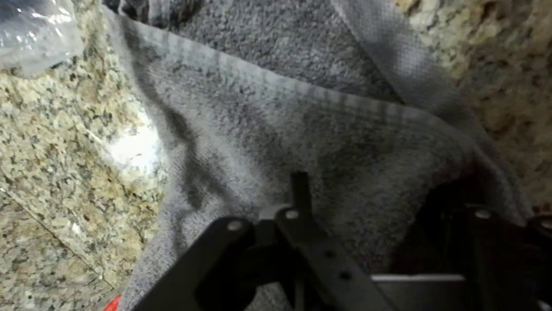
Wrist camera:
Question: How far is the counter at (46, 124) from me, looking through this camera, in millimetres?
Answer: 288 mm.

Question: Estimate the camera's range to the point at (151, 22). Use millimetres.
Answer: 182 mm.

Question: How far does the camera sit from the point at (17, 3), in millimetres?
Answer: 228 mm.

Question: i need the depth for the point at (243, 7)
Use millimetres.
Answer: 172 mm.

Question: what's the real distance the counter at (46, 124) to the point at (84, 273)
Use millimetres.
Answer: 142 mm.

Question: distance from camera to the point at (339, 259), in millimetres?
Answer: 93 mm.

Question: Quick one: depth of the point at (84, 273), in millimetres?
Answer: 347 mm.

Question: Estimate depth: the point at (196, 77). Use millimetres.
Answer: 183 mm.

